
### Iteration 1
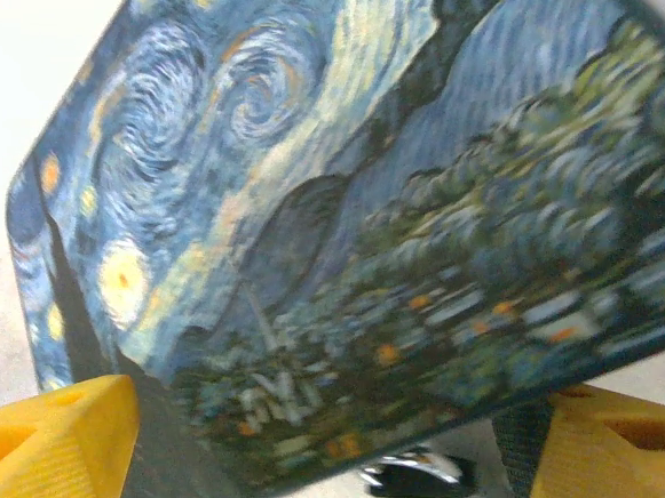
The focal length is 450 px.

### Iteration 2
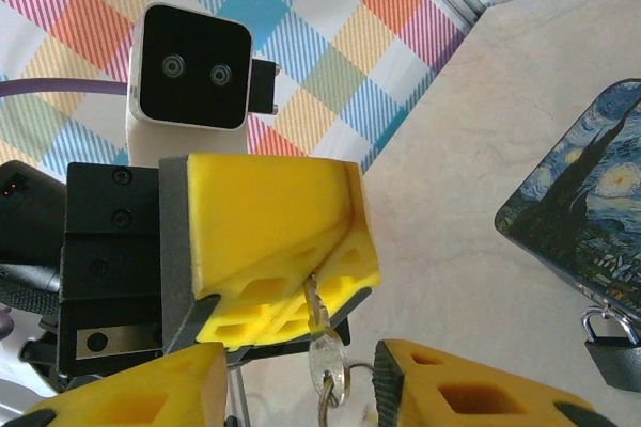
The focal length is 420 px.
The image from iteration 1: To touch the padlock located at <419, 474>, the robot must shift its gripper 32mm right, 54mm down and 21mm forward.
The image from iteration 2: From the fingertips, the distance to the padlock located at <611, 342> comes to 238mm.
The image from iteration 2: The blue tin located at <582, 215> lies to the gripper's right.
